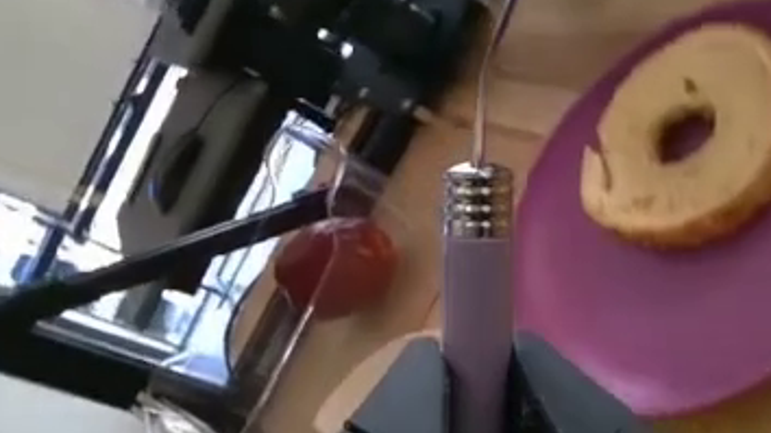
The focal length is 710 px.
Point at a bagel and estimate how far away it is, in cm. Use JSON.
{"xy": [676, 201], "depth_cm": 30.4}
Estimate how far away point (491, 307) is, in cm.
10.0
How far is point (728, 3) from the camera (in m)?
0.324
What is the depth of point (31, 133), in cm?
296.8
